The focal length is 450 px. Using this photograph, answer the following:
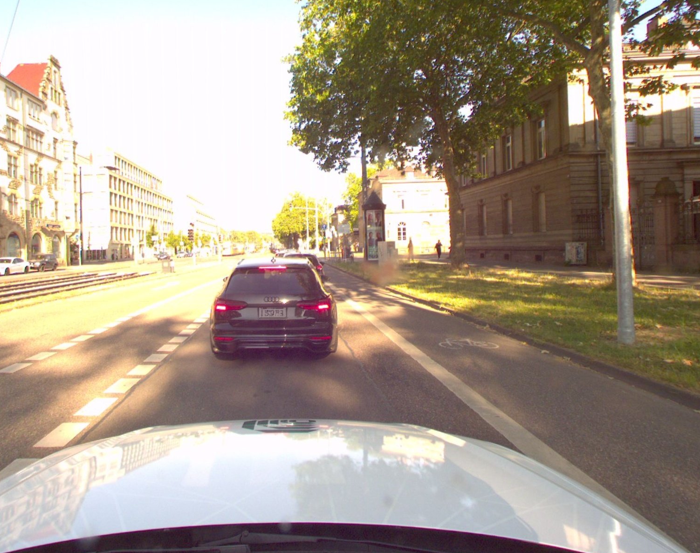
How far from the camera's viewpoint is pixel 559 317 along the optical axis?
875 cm

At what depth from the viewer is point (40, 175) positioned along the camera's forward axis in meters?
43.9

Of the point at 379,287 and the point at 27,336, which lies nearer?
the point at 27,336

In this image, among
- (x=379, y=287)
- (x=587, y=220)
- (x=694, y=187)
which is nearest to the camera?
(x=379, y=287)

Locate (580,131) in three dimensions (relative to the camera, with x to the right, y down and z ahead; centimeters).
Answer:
(1071, -693, 2346)

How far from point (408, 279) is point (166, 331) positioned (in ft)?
41.8

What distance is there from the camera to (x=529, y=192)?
27.2 meters

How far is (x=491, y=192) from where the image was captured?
31.6 m

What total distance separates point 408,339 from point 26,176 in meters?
49.0

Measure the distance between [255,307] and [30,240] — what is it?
158 ft

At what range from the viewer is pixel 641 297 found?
11.1 meters

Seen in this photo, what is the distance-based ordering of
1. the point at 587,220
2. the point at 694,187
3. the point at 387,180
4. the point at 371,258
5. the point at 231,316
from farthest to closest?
the point at 387,180
the point at 371,258
the point at 694,187
the point at 587,220
the point at 231,316

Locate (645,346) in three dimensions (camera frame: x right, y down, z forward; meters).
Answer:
(3.59, 0.84, 6.46)

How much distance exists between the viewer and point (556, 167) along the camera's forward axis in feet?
80.4

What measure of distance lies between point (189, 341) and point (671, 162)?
24932 millimetres

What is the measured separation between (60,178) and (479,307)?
54040mm

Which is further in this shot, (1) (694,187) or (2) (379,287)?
(1) (694,187)

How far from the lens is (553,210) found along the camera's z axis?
25015 mm

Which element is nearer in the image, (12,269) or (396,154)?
(396,154)

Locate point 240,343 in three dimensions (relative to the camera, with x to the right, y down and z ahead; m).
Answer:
(-1.49, 0.87, 5.91)

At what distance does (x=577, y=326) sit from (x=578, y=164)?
1797 cm

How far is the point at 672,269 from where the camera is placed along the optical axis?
18.4m

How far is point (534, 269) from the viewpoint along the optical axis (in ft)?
72.9
